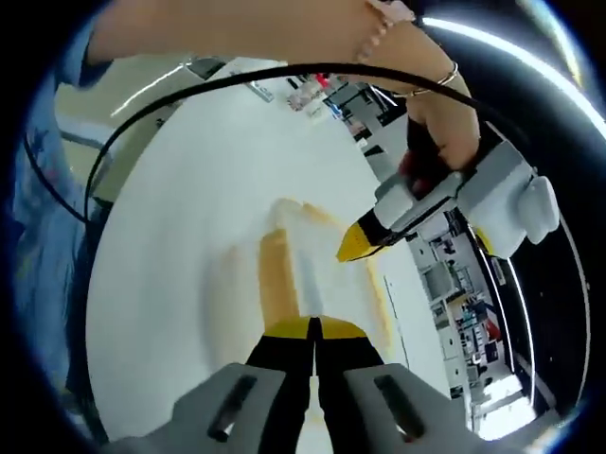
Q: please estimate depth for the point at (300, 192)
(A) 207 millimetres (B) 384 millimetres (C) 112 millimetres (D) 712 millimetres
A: (B) 384 millimetres
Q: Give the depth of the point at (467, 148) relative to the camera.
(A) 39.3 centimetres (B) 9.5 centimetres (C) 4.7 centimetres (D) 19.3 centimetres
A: (B) 9.5 centimetres
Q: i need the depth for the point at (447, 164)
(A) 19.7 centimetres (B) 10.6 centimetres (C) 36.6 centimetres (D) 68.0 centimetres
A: (B) 10.6 centimetres
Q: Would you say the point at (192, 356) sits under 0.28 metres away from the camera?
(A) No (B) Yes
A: (B) Yes
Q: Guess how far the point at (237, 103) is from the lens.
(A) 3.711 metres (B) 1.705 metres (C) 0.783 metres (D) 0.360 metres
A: (D) 0.360 metres
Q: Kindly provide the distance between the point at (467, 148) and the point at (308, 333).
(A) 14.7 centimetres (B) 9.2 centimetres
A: (A) 14.7 centimetres
